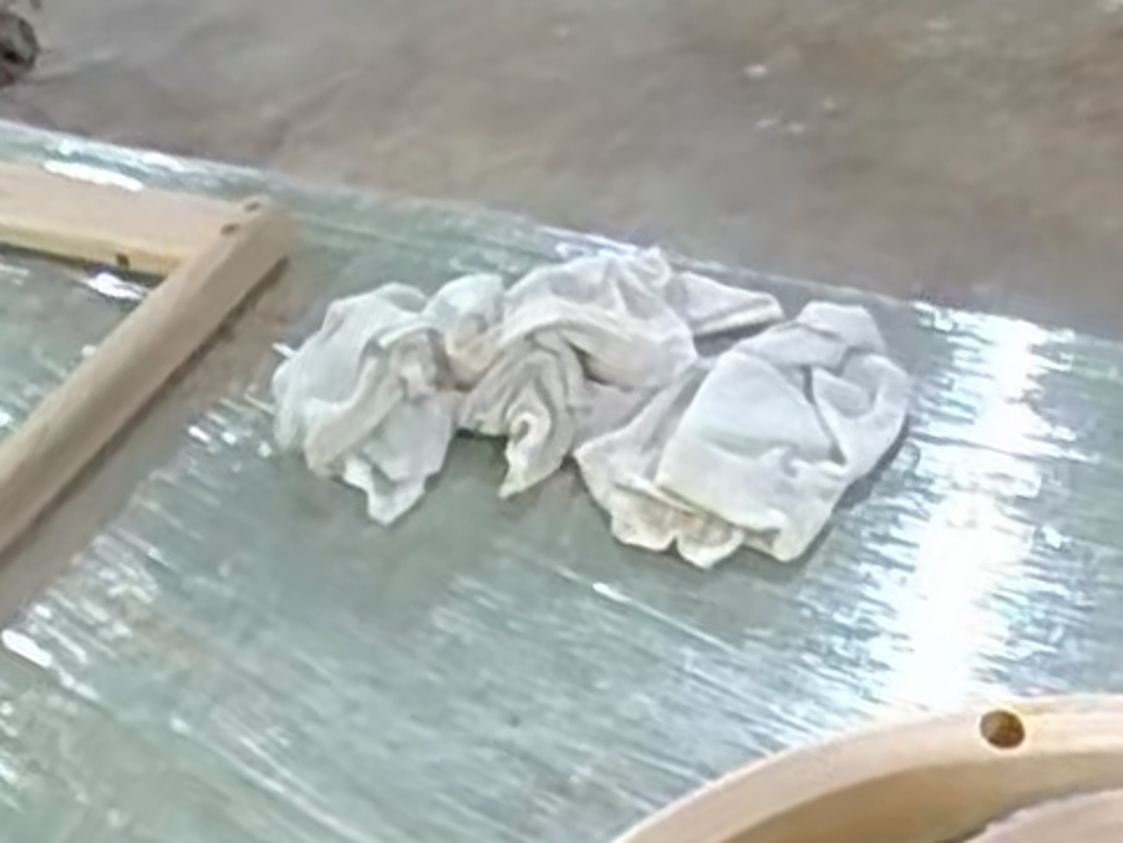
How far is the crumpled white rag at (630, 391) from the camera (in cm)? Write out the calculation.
Edges: (288, 354), (900, 439)
True size ≈ 31.8 cm
Apparent size = √((900 - 288)² + (439 - 354)²) = 618 px
Focal length ≈ 1590 px
Distance from the camera = focal length × true size / apparent size = 1590 × 31.8 / 618 = 81.8 cm
